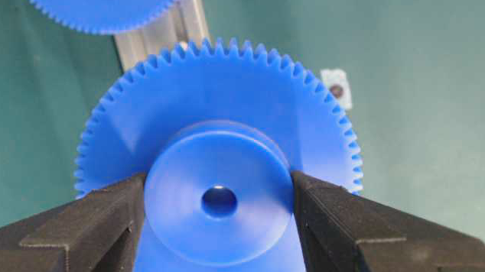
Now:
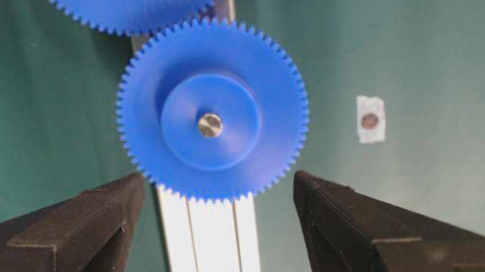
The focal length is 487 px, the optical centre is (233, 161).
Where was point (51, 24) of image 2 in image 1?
[50, 39]
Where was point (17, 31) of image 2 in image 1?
[23, 48]
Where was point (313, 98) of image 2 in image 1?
hidden
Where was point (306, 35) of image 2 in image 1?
[267, 21]
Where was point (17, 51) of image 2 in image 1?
[24, 65]
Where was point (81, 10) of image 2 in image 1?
[69, 17]
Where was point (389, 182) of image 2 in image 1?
[363, 147]
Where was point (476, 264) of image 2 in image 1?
on the gripper
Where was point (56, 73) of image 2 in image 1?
[59, 80]
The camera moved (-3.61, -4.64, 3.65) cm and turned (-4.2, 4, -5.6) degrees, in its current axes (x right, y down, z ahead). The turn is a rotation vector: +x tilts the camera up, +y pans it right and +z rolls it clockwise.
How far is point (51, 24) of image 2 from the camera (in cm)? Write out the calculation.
Same point in image 1: (50, 39)
Lens distortion: small
Without the rotation = (50, 39) rotated by (4.2, -4, 5.6) degrees = (21, -24)
Shift in y = -24 - 24 = -48 px
Pixels from centre = -24 - 161 = -185 px
Depth = (focal length * move down - pixels from centre * move ahead) / shift = (487 * (-4.64) - (-185) * 3.65) / (-48) = (-2259.68 - (-675.25)) / (-48) = -1584.43 / (-48) = 33.0 cm
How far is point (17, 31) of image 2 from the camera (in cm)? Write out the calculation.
Same point in image 1: (23, 48)
Lens distortion: small
Without the rotation = (23, 48) rotated by (4.2, -4, 5.6) degrees = (-9, -18)
Shift in y = -18 - 31 = -49 px
Pixels from centre = -18 - 161 = -179 px
Depth = (focal length * move down - pixels from centre * move ahead) / shift = (487 * (-4.64) - (-179) * 3.65) / (-49) = (-2259.68 - (-653.35)) / (-49) = -1606.33 / (-49) = 32.8 cm
